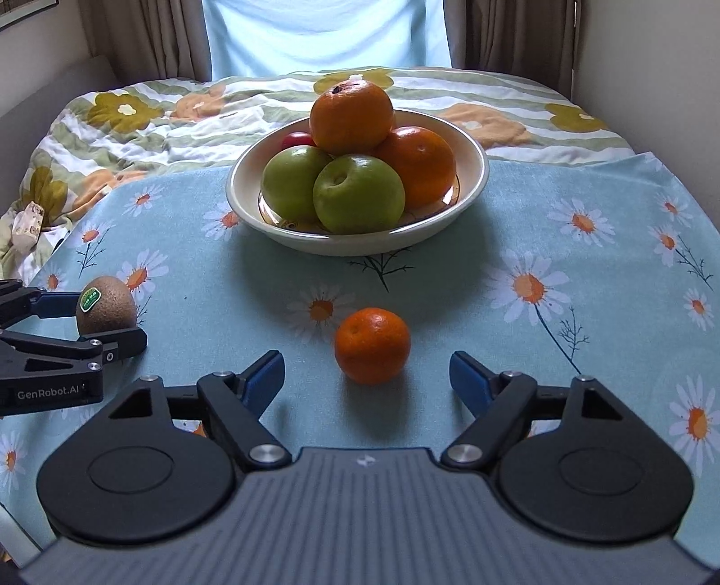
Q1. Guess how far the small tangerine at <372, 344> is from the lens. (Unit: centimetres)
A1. Maybe 14.0 cm.

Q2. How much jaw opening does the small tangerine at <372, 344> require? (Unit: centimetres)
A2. roughly 3.4 cm

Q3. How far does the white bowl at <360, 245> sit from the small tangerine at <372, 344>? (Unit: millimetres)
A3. That's roughly 64 mm.

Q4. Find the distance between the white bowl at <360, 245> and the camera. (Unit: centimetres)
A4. Roughly 18.3 cm.

